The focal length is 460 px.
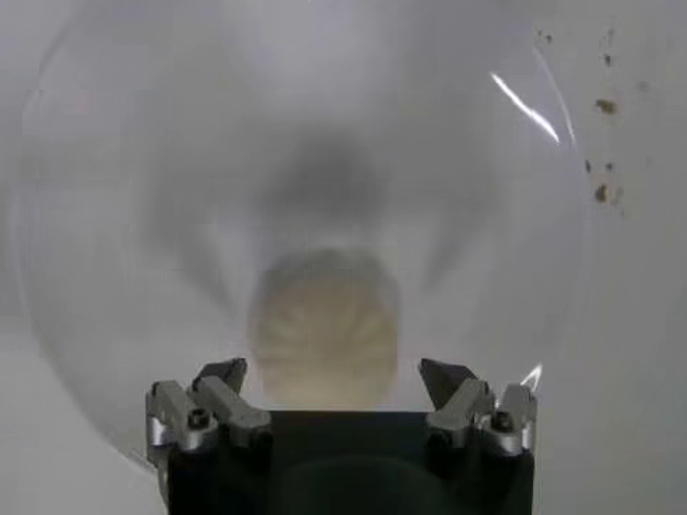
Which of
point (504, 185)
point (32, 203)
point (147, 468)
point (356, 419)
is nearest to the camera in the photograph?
point (356, 419)

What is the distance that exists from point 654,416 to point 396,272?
0.213 meters

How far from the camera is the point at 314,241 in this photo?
269 millimetres

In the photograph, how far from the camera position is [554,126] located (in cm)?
29.0

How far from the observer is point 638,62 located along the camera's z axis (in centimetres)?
31.2

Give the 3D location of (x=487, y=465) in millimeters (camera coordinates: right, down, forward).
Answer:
(45, 65, 146)

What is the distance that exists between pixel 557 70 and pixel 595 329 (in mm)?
170

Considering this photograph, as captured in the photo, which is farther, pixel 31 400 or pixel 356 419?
pixel 31 400

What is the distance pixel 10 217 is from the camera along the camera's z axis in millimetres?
234

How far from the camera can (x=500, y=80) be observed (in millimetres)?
278

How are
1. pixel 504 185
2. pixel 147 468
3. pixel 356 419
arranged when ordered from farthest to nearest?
pixel 504 185 > pixel 147 468 > pixel 356 419

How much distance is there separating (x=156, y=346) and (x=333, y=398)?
0.108 metres

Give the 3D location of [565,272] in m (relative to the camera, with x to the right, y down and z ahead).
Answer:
(0.142, 0.010, 0.303)

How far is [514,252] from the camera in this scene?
0.296 meters

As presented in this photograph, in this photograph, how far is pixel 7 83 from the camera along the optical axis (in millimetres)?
232

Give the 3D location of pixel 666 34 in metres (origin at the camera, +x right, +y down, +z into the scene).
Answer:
(0.212, -0.147, 0.315)

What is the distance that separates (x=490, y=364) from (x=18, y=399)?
27.7 centimetres

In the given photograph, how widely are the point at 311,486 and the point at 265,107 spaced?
200mm

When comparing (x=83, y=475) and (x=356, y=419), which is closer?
(x=356, y=419)

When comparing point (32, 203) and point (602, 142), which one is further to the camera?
point (602, 142)

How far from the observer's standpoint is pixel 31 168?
0.724ft

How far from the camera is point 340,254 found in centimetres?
27.3

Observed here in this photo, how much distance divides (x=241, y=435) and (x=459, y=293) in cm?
18.2
